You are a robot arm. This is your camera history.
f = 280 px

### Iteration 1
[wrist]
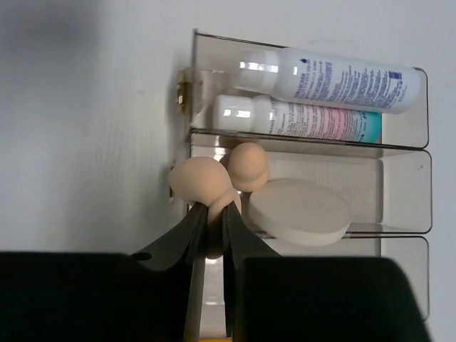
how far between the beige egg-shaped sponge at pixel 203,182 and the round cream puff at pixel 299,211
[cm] ~12.6 cm
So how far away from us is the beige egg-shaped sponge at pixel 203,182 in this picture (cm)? About 13.2 cm from the camera.
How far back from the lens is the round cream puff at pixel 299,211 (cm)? About 23.2 cm.
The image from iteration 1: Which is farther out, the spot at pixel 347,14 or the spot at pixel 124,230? The spot at pixel 347,14 sits farther back.

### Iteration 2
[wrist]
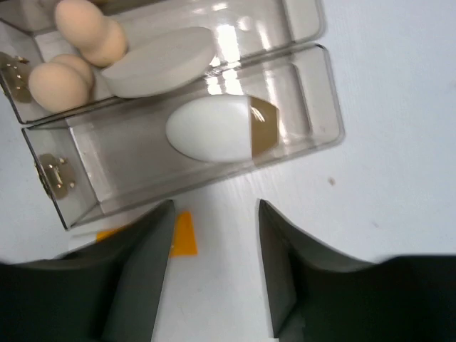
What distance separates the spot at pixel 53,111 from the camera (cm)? It's roughly 21.0 cm from the lens.
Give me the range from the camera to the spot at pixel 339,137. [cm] The spot at pixel 339,137 sits about 28.4 cm away.

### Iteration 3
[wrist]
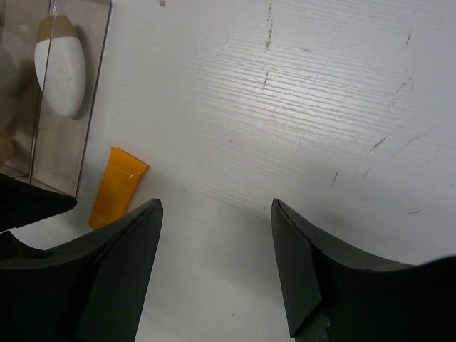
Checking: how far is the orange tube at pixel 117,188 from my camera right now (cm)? About 28.6 cm.
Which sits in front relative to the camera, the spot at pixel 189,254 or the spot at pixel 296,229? It looks like the spot at pixel 296,229 is nearer.

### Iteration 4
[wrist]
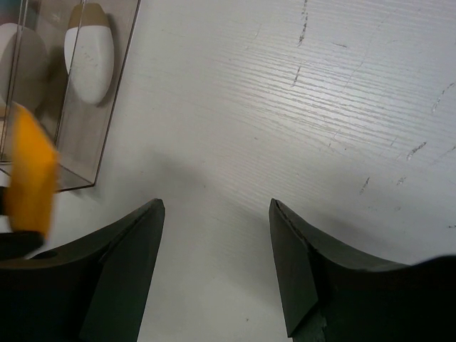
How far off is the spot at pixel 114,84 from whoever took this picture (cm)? About 30.5 cm.
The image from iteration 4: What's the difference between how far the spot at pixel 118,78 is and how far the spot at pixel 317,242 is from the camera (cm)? Estimated 21.2 cm.
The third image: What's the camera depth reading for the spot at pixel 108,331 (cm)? 8.6 cm from the camera.
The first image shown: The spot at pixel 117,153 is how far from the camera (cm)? Approximately 26.2 cm.
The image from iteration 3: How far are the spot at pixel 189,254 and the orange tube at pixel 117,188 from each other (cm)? Close to 9.9 cm.
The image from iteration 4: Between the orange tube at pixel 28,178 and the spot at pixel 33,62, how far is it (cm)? That's roughly 19.8 cm.
